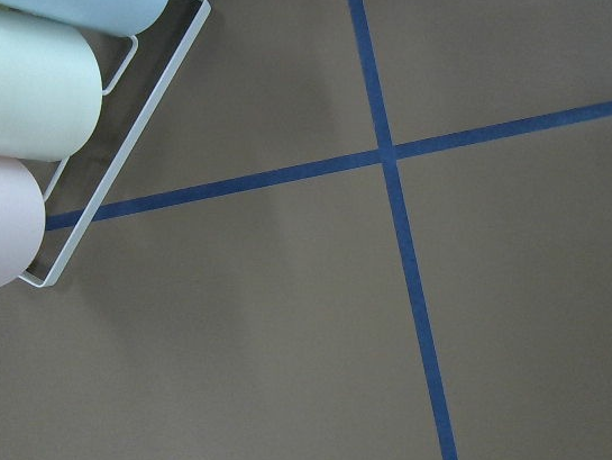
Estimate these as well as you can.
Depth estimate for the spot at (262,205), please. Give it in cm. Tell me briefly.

35.7 centimetres or so.

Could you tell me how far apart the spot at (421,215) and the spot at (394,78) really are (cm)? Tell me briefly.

Straight line: 9.5 centimetres.

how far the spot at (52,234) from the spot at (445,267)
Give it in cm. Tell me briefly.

Best guess: 26.9 centimetres.

